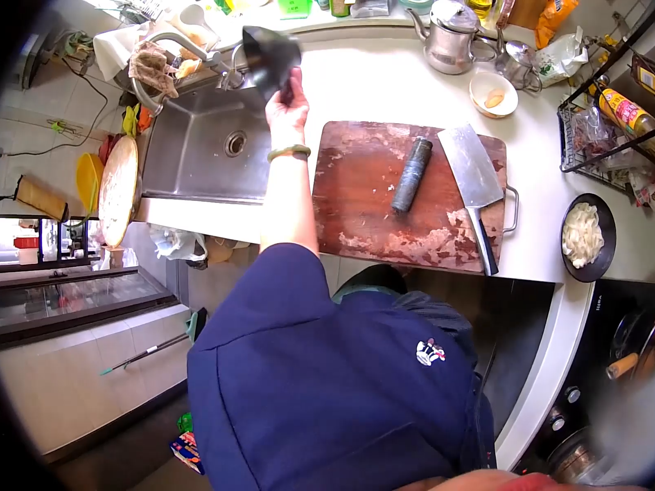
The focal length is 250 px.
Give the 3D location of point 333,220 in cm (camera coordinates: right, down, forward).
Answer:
(1.1, -4.9, 50.6)

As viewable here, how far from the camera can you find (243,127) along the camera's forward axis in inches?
34.61

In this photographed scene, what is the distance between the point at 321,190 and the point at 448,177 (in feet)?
0.840

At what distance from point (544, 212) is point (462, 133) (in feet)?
0.846

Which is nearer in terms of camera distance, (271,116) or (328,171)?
(271,116)

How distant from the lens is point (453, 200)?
0.433 meters

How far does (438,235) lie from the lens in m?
0.446

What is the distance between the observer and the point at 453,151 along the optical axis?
1.380ft

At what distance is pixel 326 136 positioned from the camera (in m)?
0.506

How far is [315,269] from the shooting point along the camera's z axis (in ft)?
1.020

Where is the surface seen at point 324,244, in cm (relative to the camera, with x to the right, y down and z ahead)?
(-0.6, -0.1, 51.1)

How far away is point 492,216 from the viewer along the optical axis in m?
0.408

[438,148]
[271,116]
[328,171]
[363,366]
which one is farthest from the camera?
[328,171]

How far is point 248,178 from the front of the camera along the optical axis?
858 mm

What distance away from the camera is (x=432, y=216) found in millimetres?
448

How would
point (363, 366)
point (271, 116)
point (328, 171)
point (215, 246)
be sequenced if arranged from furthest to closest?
point (215, 246) > point (328, 171) > point (271, 116) > point (363, 366)

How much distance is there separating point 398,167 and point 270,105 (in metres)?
0.272

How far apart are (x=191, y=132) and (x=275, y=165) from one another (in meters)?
0.894

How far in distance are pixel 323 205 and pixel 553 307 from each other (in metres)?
0.615

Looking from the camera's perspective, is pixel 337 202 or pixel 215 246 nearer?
pixel 337 202

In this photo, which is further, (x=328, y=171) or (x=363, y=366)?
(x=328, y=171)

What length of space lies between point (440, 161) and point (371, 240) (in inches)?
8.24

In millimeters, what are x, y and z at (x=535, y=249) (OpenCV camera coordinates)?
(447, 14, 409)
